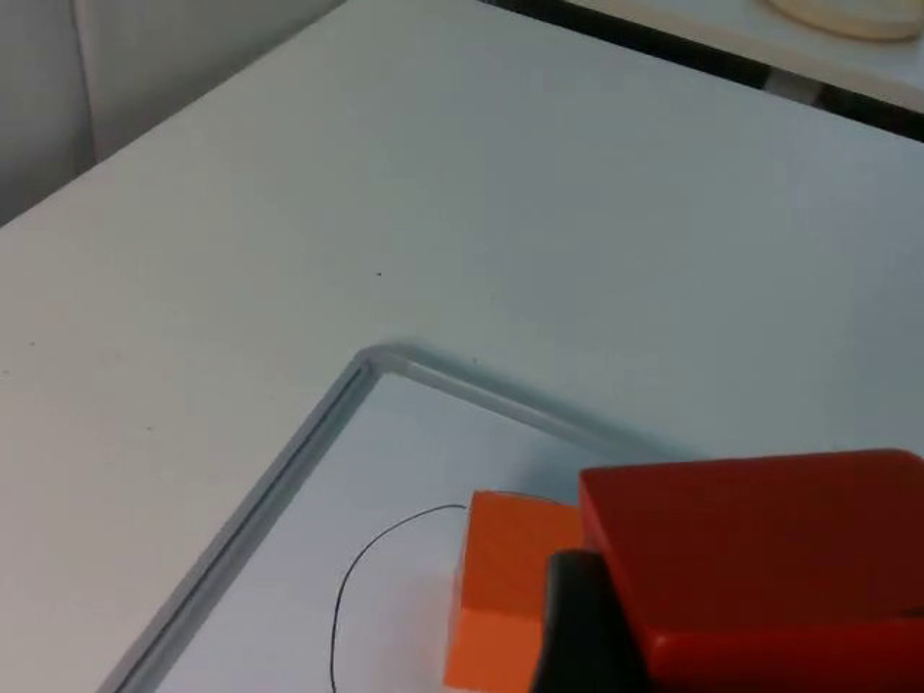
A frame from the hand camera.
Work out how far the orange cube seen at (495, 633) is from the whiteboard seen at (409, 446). 0.127 metres.
